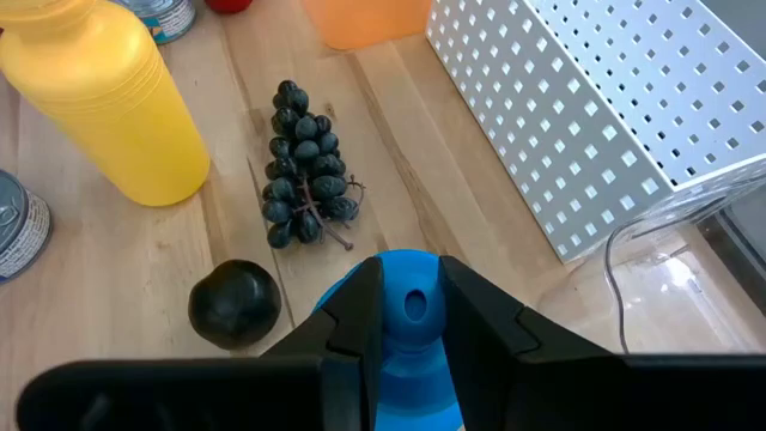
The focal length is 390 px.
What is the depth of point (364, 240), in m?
0.313
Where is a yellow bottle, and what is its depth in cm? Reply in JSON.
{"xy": [108, 102], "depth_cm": 20.8}
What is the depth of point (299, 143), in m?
0.305
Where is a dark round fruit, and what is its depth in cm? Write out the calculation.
Pixel: (235, 298)
Opposite edges: (207, 277), (265, 335)
Size in the image = √((265 − 207)² + (335 − 277)²) = 82 px
Actual size ≈ 5.2 cm
Distance = focal length × actual size / size in the image = 390 × 5.2 / 82 = 24.7 cm
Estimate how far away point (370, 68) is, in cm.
39.5
